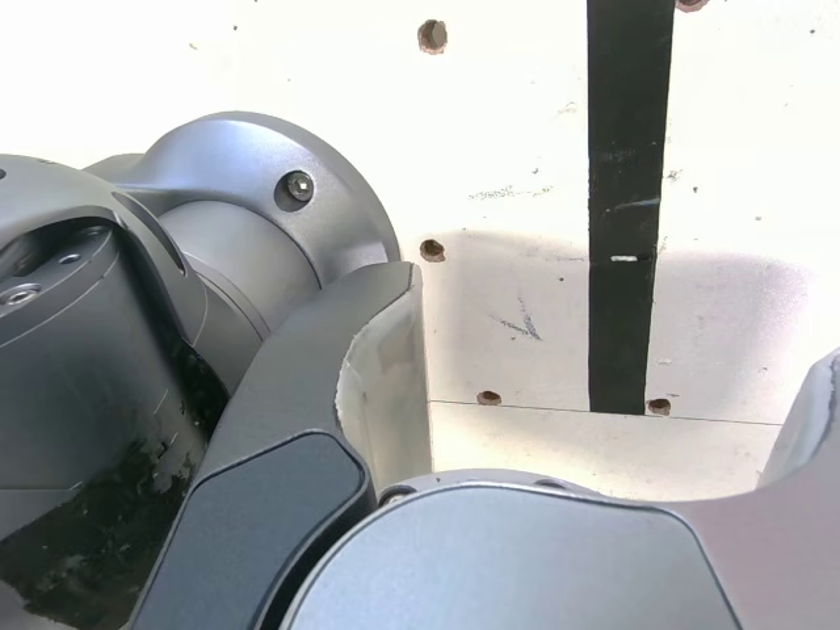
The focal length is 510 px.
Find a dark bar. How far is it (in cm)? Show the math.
Pixel: (628, 198)
Opposite edges: (588, 207), (659, 207)
Apparent span = 659 − 588 = 71 px
Actual span ≈ 2.0 cm
Depth = focal length × actual span ÷ apparent span = 510 × 2.0 ÷ 71 = 14.4 cm
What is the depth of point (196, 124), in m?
0.17
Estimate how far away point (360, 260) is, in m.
0.17
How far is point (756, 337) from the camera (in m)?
0.17
